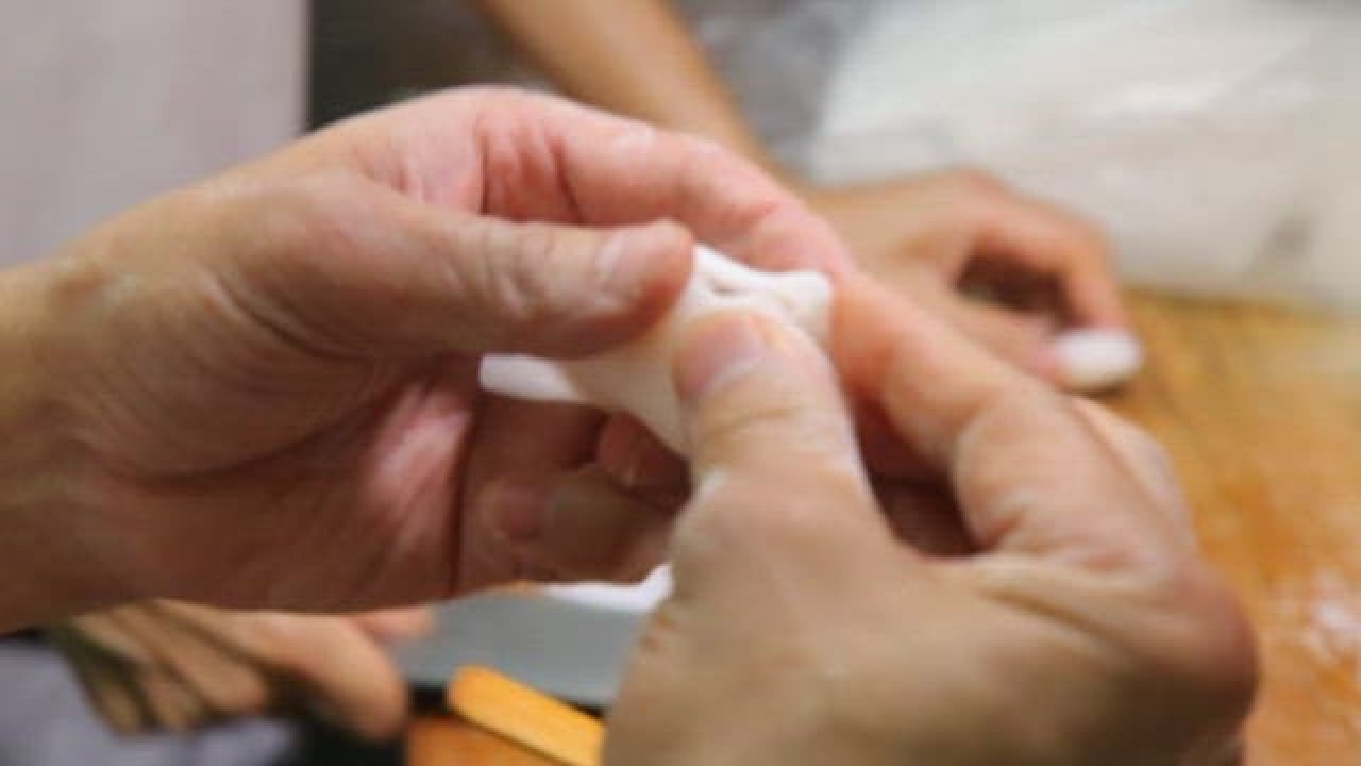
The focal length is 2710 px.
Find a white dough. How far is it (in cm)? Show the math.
Position in the image: (658, 345)
Endpoints: (496, 392), (828, 281)
Apparent size = √((828 − 496)² + (392 − 281)²) = 350 px
True size ≈ 5.0 cm
Distance = focal length × true size / apparent size = 2710 × 5.0 / 350 = 38.7 cm
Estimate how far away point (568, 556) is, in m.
0.438
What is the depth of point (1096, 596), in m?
0.326
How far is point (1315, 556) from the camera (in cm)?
49.1
